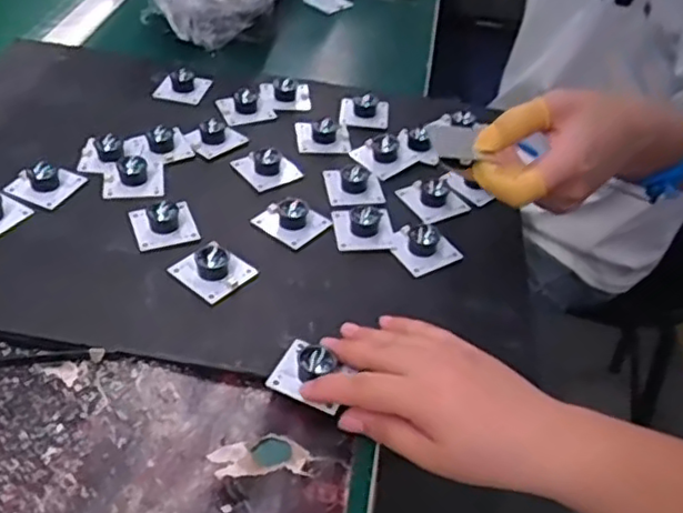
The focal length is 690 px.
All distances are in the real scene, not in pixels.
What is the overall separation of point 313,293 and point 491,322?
0.117 m

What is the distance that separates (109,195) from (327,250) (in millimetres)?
168

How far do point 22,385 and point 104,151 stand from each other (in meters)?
0.216

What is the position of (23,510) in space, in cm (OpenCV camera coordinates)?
(-15.9, 12.7, 33.6)

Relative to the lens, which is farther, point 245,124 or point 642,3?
point 642,3

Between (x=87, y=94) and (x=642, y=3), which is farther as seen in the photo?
(x=642, y=3)

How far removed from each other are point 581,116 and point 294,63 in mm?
441

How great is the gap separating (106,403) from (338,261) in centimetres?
18.4

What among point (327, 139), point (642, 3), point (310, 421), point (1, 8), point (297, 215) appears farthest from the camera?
point (1, 8)

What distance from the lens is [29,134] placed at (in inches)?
21.89

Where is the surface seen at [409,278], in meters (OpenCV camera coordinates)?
(0.046, 0.015, 0.481)

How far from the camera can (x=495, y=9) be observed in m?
1.130

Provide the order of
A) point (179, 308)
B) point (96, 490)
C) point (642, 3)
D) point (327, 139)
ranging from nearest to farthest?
point (96, 490)
point (179, 308)
point (327, 139)
point (642, 3)

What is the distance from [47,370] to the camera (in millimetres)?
398

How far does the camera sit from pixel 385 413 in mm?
366

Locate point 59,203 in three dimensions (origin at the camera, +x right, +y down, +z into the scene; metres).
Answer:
(-0.205, -0.038, 0.499)

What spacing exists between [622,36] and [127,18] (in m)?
0.516

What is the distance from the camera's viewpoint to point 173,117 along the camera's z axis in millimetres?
597

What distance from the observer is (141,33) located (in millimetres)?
705

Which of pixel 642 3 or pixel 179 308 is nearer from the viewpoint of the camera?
pixel 179 308

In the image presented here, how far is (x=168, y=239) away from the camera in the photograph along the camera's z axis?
18.83 inches

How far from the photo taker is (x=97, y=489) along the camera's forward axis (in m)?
0.349

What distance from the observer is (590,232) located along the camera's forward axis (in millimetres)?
837
